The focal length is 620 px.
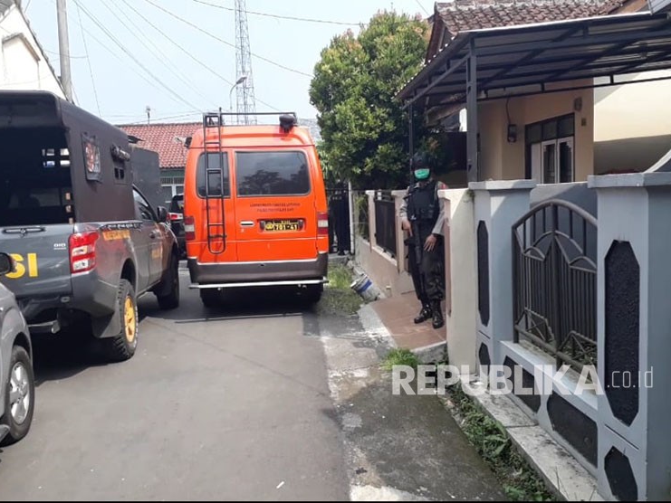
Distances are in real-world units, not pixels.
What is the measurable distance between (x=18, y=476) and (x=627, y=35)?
275 inches

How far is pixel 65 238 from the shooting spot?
210 inches

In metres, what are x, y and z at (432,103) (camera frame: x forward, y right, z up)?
(11.29, 1.75, 2.68)

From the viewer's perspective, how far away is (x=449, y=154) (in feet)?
40.9

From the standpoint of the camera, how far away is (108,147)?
7.01 metres

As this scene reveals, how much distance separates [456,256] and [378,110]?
7430mm

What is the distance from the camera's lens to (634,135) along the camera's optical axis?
961cm

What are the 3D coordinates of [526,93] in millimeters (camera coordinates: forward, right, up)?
(10277, 3132, 2592)

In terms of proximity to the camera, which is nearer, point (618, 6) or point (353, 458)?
point (353, 458)

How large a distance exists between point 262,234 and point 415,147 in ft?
16.5

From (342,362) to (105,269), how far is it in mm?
2480

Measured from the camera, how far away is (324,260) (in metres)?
8.52

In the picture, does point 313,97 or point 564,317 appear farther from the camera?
point 313,97

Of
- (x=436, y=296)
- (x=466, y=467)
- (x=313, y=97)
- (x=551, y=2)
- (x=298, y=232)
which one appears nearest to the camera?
(x=466, y=467)

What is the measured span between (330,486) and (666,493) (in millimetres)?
1714

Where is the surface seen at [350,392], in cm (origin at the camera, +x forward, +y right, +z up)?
(532, 13, -120)

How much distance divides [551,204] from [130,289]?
15.2 feet

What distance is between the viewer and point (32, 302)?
5.36m

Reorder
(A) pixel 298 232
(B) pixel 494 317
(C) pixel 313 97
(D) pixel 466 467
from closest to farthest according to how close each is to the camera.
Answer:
(D) pixel 466 467 < (B) pixel 494 317 < (A) pixel 298 232 < (C) pixel 313 97

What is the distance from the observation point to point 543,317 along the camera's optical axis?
4.28m

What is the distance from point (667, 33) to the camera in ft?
22.3

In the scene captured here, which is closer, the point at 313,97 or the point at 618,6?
the point at 618,6

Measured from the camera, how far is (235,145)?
27.5 feet
